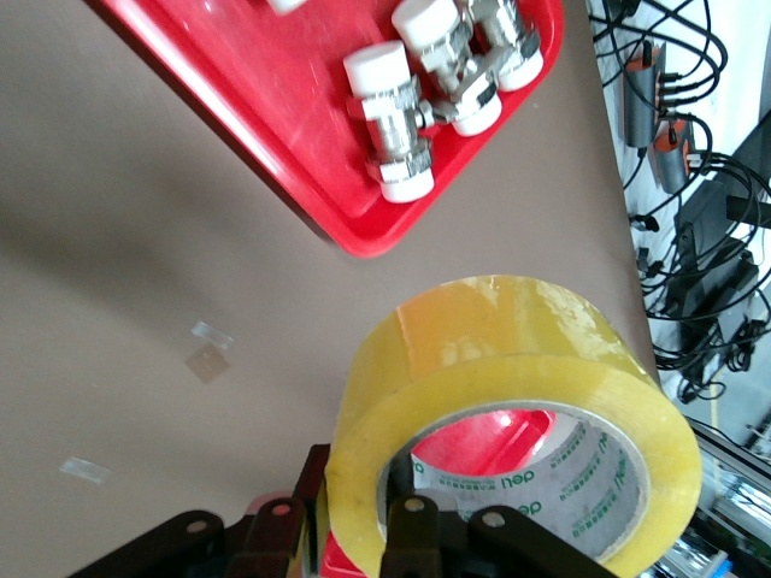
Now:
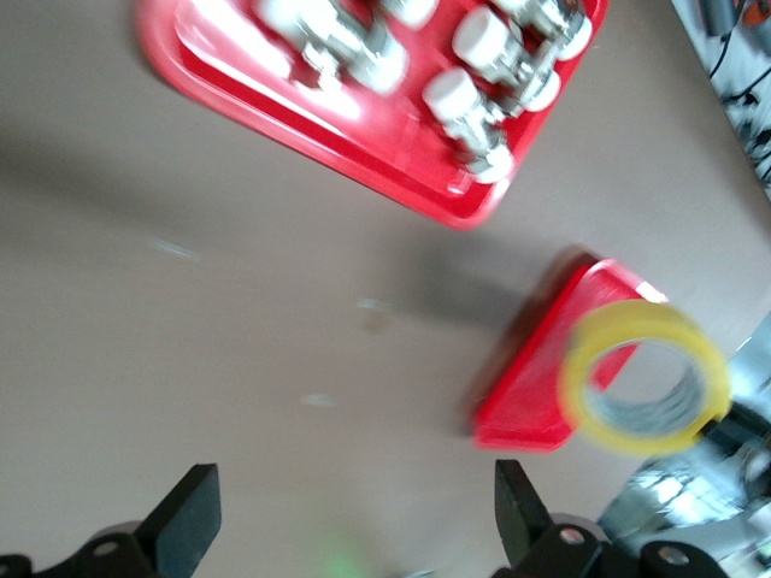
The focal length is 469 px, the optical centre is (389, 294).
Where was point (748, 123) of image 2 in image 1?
[646, 248]
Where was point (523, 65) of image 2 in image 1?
[468, 63]
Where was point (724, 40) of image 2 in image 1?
[640, 155]
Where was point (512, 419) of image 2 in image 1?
hidden
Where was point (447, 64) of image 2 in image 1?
[381, 39]
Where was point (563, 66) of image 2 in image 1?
[506, 96]
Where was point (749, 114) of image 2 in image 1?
[647, 240]
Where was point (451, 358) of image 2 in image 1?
[307, 440]
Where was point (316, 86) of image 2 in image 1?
out of view
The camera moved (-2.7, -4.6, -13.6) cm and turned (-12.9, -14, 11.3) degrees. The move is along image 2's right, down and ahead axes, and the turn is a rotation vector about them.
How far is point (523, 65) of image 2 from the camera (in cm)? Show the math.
In image 1: (468, 63)
Lens distortion: small
Without the rotation = (468, 63) rotated by (12.9, 14, -11.3) degrees = (545, -138)
Disparity in y = -138 - 65 = -203 px
Pixels from centre = -138 - 294 = -432 px
Depth = (focal length * move down - pixels from centre * move ahead) / disparity = (469 * (-4.6) - (-432) * (-13.6)) / (-203) = (-2157.4 - 5875.2) / (-203) = -8032.6 / (-203) = 39.6 cm
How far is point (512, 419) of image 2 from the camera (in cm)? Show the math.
In image 1: hidden, so can't triangulate
Estimated depth: about 74.2 cm
